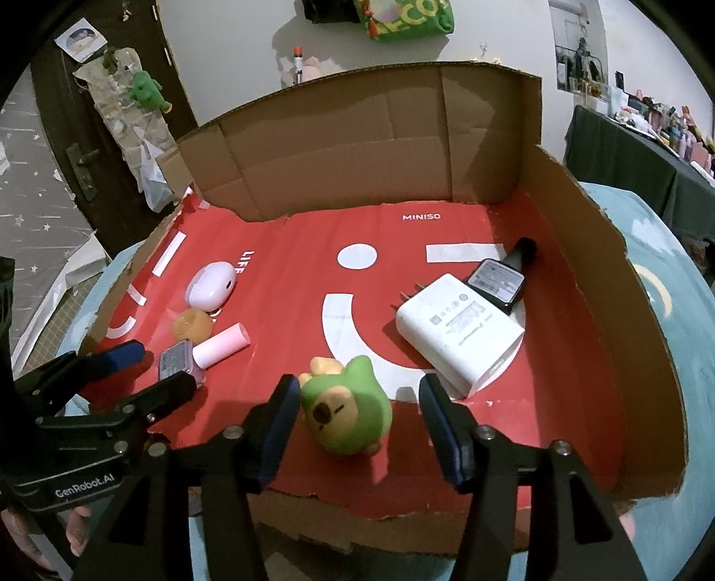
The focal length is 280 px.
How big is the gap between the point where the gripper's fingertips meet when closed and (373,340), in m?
0.041

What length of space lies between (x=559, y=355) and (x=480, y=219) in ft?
0.478

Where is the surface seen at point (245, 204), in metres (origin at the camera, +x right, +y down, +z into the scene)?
(-0.131, -0.122, 0.280)

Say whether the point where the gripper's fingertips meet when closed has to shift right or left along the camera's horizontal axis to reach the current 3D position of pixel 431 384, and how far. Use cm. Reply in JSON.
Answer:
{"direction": "right", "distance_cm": 2.8}

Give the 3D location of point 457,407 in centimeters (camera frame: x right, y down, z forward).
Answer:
(3.6, 3.6, 9.1)

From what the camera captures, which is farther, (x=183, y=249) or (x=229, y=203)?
(x=229, y=203)

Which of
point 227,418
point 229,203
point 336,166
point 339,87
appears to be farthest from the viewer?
point 229,203

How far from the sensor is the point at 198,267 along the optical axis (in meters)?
0.246

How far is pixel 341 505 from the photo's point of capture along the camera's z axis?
0.102 meters

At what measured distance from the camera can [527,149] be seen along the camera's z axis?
16.9 cm

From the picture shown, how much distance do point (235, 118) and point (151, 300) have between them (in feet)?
0.637

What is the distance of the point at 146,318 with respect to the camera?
0.655 ft

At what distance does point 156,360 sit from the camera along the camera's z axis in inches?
7.31

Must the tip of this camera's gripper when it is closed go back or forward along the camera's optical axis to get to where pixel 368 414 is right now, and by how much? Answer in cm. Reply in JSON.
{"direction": "back", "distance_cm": 2.2}

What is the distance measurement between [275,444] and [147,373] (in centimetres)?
17.9

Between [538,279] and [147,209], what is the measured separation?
4.329ft

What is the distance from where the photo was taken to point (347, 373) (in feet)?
0.383

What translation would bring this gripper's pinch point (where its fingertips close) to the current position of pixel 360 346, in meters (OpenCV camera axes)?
(0.000, -0.015, 0.035)

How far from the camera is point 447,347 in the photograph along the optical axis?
126 millimetres

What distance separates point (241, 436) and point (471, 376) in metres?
0.098

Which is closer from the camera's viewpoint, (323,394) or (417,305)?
(323,394)

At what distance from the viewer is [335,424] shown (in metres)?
0.107

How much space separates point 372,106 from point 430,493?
26.8cm

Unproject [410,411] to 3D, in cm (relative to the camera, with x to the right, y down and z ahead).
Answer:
(2.7, 5.3, 13.4)

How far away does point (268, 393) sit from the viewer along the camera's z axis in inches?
6.12

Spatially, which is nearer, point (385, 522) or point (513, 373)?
point (385, 522)

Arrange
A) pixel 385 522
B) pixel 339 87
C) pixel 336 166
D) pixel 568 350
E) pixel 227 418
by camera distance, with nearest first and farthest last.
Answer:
1. pixel 385 522
2. pixel 568 350
3. pixel 227 418
4. pixel 339 87
5. pixel 336 166
